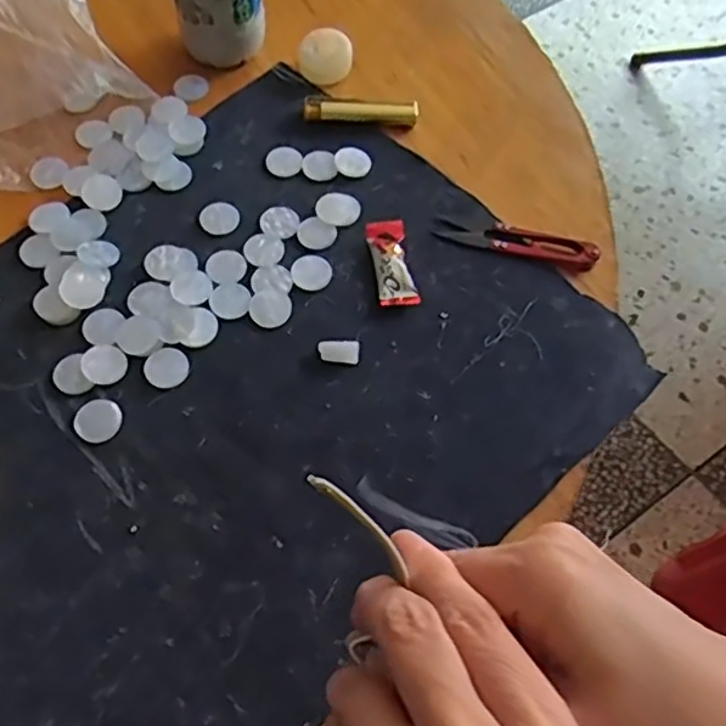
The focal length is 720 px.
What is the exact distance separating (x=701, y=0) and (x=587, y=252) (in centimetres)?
165.8

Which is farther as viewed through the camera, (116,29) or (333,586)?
(116,29)

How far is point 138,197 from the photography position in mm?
479

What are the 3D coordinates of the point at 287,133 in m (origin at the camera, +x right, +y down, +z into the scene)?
(-0.054, -0.161, 0.512)

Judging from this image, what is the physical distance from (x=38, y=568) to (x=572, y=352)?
32.0cm

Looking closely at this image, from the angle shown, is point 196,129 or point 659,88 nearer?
point 196,129

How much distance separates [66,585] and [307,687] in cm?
13.1

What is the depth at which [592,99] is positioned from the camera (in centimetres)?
158.7

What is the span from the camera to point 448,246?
1.554 ft

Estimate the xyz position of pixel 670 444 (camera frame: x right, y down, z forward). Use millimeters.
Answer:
(500, 134, 1190)

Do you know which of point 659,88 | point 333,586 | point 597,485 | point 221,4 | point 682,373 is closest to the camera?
point 333,586

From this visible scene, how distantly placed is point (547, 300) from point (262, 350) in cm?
18.0

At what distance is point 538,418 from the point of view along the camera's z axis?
1.351 feet

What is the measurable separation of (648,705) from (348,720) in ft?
0.26

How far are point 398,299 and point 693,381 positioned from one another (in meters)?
0.98

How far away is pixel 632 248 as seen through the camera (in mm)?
1397

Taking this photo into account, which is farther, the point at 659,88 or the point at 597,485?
the point at 659,88

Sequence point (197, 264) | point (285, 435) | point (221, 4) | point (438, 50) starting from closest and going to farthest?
1. point (285, 435)
2. point (197, 264)
3. point (221, 4)
4. point (438, 50)

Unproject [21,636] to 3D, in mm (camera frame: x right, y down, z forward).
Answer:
(-166, 133, 339)

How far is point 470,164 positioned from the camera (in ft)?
1.68

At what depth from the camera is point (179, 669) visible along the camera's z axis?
0.34 m

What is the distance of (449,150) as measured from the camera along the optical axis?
1.697 ft

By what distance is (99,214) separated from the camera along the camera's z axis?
0.47 m
